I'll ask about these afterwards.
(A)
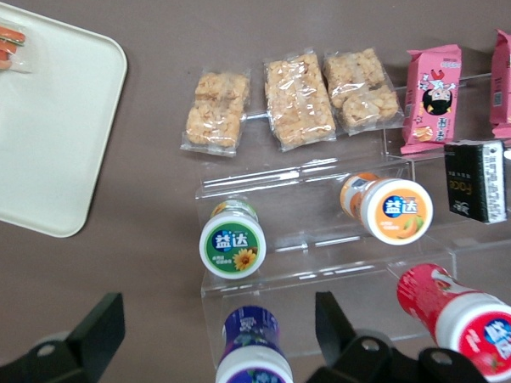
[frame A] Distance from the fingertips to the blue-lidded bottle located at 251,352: 9.3 cm.
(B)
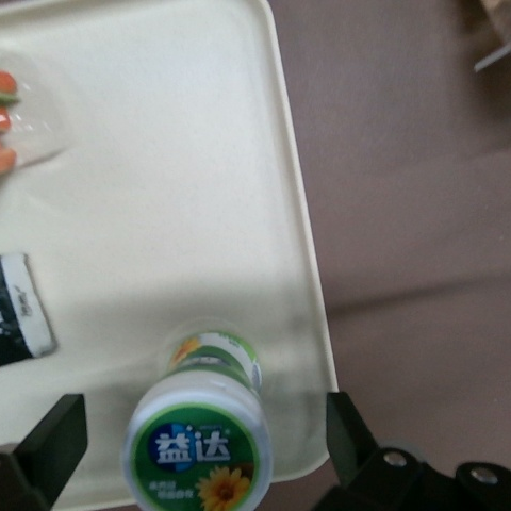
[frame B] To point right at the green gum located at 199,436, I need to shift 0.2 cm to the left and 0.6 cm down.
